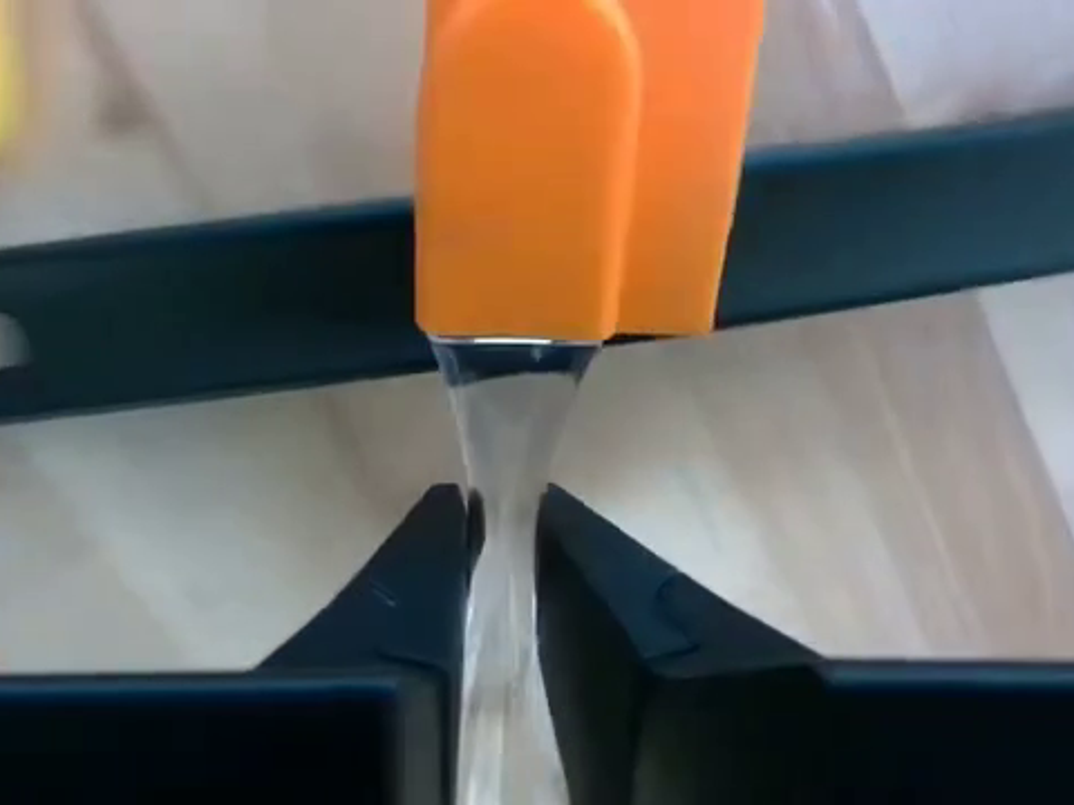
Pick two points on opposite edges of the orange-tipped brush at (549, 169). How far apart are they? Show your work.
Physical span ≈ 3.1 cm
Endpoints: (419, 169), (737, 169)
Apparent span = 737 - 419 = 318 px
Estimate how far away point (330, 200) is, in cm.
10.2
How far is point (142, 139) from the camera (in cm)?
9.9
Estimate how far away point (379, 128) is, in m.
0.099
